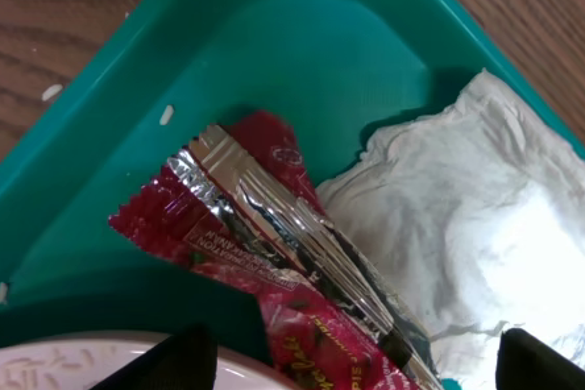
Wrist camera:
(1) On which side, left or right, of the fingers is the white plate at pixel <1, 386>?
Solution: Left
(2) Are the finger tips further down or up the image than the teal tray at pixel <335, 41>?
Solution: Down
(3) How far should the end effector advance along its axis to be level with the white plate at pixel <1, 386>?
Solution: 0.5 inches
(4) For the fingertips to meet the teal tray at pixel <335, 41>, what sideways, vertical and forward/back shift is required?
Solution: 0.2 inches left, 2.2 inches up, 2.6 inches forward
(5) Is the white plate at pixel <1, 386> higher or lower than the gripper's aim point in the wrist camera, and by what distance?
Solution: 1.2 inches down
